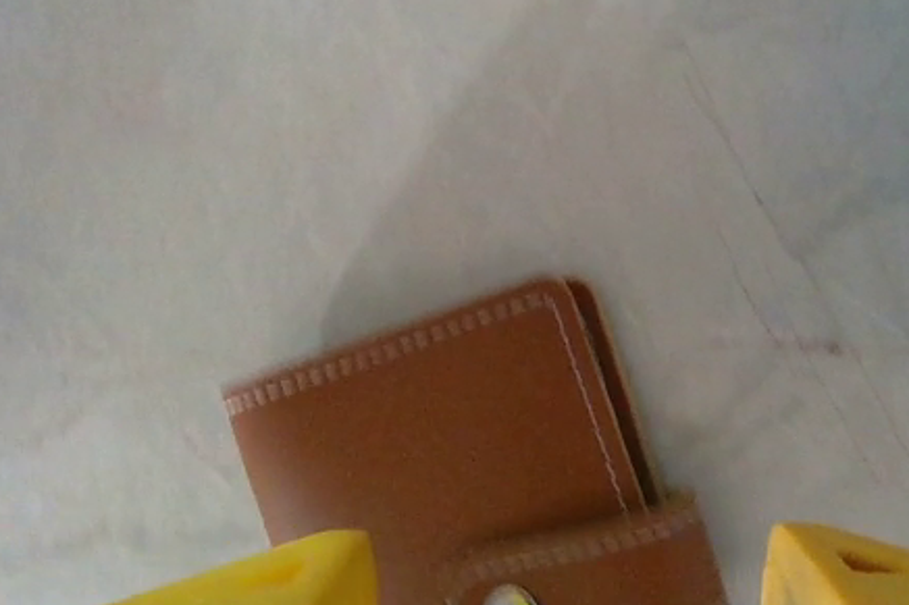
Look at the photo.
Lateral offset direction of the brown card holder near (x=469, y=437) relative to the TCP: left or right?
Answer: left
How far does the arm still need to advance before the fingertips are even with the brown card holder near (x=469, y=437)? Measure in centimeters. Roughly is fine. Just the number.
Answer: 5
